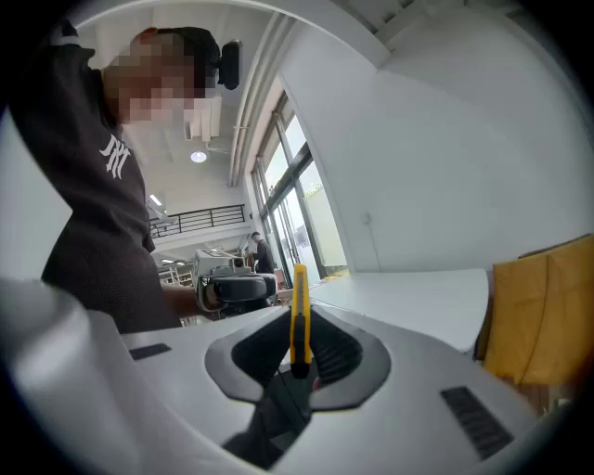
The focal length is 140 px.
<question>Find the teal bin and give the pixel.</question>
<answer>Teal bin not found.</answer>
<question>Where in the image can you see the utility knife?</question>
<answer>(x=300, y=305)</answer>
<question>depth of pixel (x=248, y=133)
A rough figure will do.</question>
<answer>3.9m.</answer>
